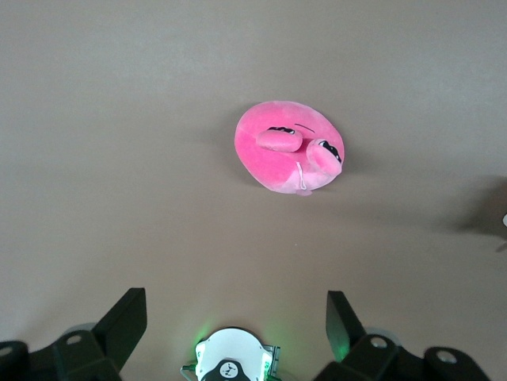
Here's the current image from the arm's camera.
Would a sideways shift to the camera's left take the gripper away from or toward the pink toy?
Away from
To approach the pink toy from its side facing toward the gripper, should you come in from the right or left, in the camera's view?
Left
